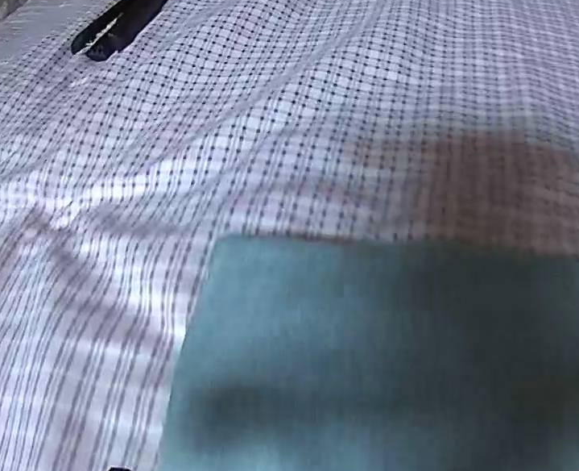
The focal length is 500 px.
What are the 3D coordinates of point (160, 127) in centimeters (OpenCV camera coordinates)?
(-7.6, -6.5, 28.2)

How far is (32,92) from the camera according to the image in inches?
13.42

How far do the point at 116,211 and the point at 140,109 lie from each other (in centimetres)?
8.5

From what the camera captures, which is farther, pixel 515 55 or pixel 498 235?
pixel 515 55

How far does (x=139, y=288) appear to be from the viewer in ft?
0.707

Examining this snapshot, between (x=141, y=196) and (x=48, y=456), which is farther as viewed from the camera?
(x=141, y=196)

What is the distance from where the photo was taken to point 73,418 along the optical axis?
181 millimetres

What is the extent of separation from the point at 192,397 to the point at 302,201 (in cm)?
10.3

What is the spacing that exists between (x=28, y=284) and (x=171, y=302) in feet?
0.277

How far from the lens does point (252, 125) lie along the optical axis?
27.2 cm

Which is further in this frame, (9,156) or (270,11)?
(270,11)

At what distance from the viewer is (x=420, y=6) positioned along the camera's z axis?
1.142 ft

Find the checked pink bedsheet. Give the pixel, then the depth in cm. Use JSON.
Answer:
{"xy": [370, 64], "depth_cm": 29.9}

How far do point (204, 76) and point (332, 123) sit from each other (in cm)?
10.1

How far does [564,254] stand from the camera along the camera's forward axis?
19.4cm

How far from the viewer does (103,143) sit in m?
0.281

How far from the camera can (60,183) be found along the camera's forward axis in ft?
0.871

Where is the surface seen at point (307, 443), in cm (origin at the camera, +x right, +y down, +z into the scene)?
(0.5, 7.0, 15.9)
